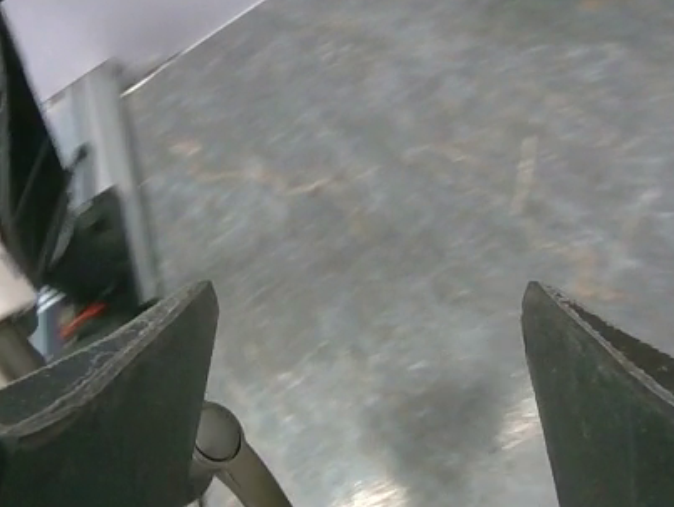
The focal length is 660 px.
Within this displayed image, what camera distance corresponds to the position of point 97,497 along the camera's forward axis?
0.091 metres

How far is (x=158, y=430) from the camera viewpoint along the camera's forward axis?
0.372 ft

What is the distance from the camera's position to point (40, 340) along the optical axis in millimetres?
615

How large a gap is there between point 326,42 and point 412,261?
0.884 feet

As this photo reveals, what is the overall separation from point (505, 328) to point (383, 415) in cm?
10.0

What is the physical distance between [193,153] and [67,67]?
0.845ft

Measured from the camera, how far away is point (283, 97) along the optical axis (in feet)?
2.054

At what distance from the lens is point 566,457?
0.388ft

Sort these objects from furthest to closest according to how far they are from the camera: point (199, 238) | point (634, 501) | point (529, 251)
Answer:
1. point (199, 238)
2. point (529, 251)
3. point (634, 501)

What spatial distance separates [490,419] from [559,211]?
0.150 meters

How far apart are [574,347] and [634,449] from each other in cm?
2.6

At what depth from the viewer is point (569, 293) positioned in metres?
0.421

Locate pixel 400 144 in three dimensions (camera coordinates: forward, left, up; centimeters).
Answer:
(53.8, -5.3, 9.1)

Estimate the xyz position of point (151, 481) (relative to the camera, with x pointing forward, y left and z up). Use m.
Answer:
(0.111, 0.030, -0.037)

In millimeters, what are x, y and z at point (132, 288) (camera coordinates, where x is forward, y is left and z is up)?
(586, 178, -30)

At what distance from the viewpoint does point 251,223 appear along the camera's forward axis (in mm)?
572

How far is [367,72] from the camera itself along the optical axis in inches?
23.30

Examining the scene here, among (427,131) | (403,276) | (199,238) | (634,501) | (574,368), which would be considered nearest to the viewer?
(634,501)

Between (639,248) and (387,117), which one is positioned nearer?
(639,248)

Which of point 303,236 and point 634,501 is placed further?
point 303,236

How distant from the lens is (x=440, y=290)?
464mm

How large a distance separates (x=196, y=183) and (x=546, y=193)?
1.079 feet

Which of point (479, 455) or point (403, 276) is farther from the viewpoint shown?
point (403, 276)
